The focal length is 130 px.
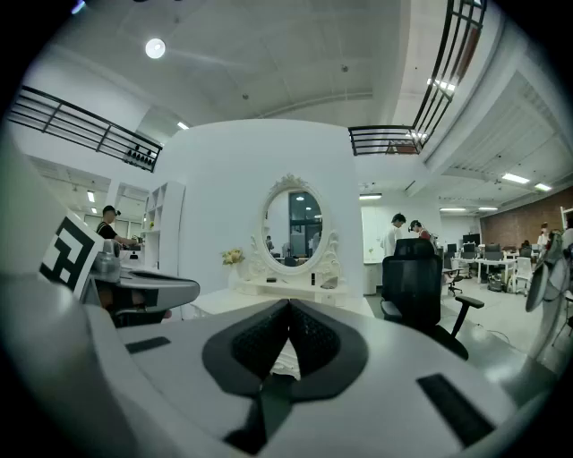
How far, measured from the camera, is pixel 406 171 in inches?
80.13

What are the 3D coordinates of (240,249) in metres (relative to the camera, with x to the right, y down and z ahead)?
(-0.390, 0.155, 1.060)

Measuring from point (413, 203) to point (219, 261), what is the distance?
14.135ft

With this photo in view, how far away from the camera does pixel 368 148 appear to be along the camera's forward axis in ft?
7.81

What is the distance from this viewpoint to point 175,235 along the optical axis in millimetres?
1424

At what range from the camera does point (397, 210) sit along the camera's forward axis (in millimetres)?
2897

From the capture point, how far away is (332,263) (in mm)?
785

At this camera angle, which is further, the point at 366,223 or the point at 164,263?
the point at 366,223

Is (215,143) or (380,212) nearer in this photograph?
(215,143)

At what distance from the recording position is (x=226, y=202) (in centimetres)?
118.8

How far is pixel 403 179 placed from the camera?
2373mm

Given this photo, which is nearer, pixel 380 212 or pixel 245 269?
pixel 245 269

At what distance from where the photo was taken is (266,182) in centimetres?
105.4

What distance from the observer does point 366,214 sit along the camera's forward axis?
3.16 metres

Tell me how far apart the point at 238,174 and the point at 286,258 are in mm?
890

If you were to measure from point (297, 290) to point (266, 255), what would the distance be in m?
0.32

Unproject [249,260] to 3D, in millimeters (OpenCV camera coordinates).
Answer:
(-302, 238, 1013)

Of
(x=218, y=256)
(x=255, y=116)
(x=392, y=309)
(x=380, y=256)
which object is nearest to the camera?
(x=392, y=309)

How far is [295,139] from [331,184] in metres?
0.53

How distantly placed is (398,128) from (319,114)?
2.07 m

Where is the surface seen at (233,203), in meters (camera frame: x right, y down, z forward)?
(-0.493, -0.239, 1.149)

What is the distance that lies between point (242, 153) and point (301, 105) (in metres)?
3.11

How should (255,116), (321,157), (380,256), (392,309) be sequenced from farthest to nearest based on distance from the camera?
1. (255,116)
2. (380,256)
3. (321,157)
4. (392,309)
